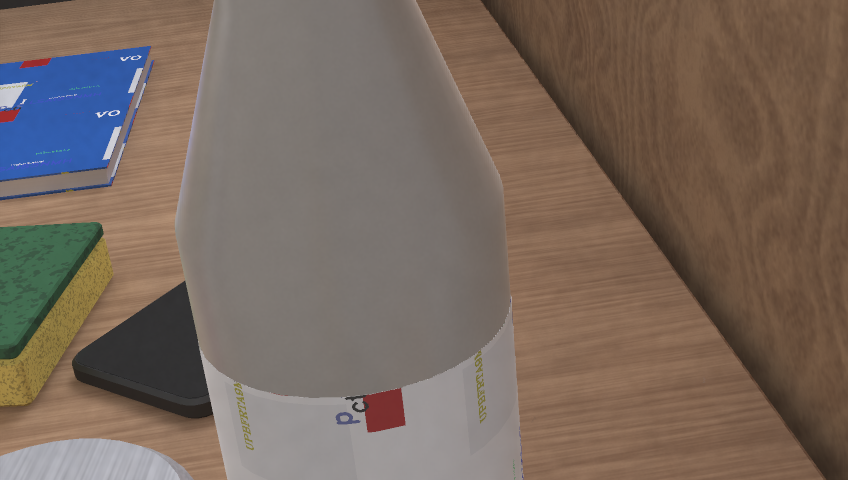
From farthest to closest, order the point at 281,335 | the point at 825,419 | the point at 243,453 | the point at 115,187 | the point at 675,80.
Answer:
the point at 115,187, the point at 675,80, the point at 825,419, the point at 243,453, the point at 281,335

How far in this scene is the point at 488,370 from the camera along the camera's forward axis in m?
0.207

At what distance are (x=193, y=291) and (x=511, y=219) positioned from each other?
0.316 m

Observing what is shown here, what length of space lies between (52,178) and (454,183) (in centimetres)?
43.5

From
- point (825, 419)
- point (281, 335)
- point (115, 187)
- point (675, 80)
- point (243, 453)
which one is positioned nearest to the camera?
point (281, 335)

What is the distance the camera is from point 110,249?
51.8 centimetres

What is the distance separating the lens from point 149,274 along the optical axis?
0.493 meters

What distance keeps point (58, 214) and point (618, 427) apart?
31.5 centimetres

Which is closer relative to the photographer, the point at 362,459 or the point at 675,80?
the point at 362,459

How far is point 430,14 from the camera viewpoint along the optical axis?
2.648ft

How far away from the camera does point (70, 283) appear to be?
0.449 meters

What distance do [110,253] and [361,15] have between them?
36.1 cm

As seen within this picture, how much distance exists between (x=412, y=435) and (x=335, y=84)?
0.063 meters

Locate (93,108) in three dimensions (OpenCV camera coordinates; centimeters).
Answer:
(-19.0, -7.5, 66.1)

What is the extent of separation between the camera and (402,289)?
187 mm

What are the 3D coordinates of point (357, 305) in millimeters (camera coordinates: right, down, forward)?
(-11, 11, 186)

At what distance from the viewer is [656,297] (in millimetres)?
437

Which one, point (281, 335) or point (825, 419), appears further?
point (825, 419)

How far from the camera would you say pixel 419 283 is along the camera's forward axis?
188 mm

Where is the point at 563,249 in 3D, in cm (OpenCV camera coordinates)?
(5.8, 0.4, 47.8)

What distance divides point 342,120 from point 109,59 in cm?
60.3

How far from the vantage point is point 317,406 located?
0.195 m
